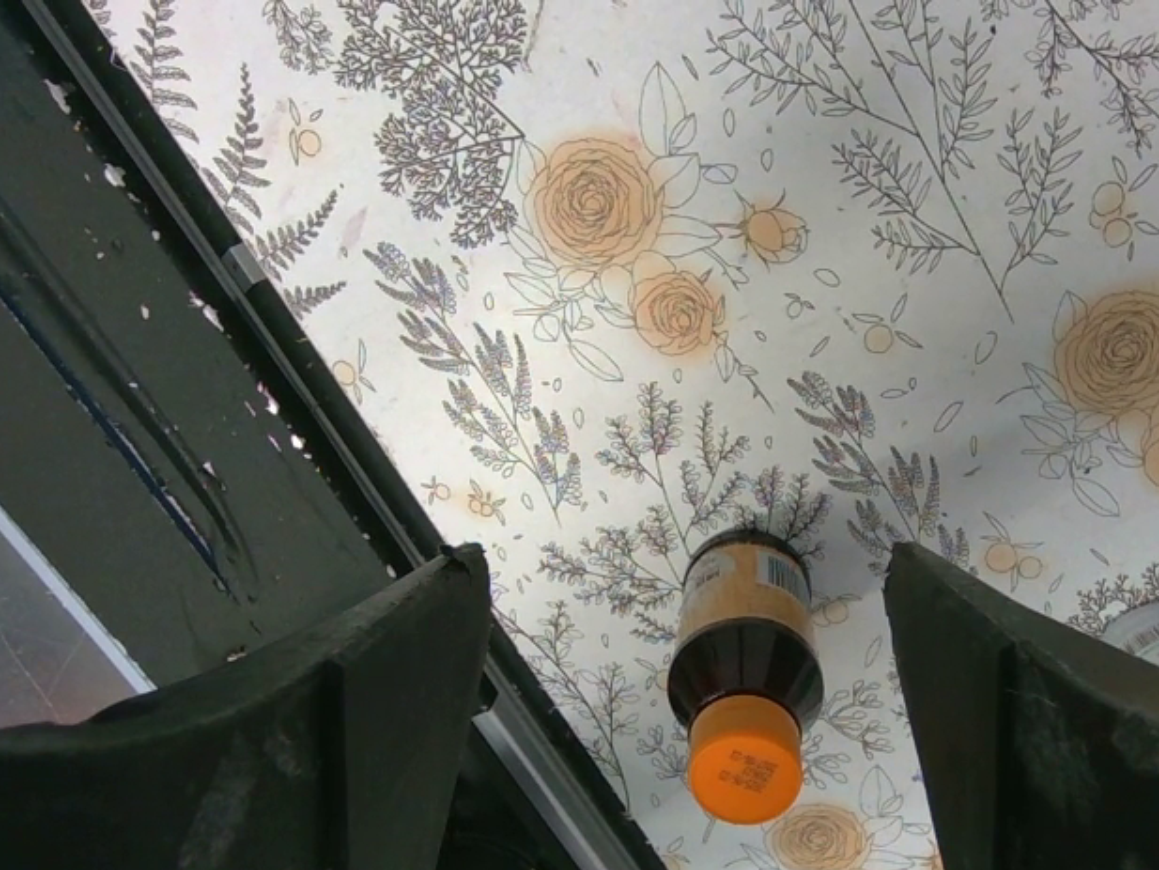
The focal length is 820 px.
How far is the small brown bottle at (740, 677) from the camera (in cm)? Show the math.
Physical span ≈ 4.2 cm
Edge pixels: (667, 687), (818, 667)
Apparent span = √((818 − 667)² + (687 − 667)²) = 152 px
Distance from the camera = focal length × physical span / apparent span = 820 × 4.2 / 152 = 22.7 cm
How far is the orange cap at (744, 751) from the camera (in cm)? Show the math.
Physical span ≈ 3.2 cm
Edge pixels: (744, 696), (744, 823)
Apparent span = 823 − 696 = 127 px
Distance from the camera = focal length × physical span / apparent span = 820 × 3.2 / 127 = 20.7 cm
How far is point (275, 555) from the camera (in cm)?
29.8
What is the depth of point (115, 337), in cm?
27.5
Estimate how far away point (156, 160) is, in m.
0.255
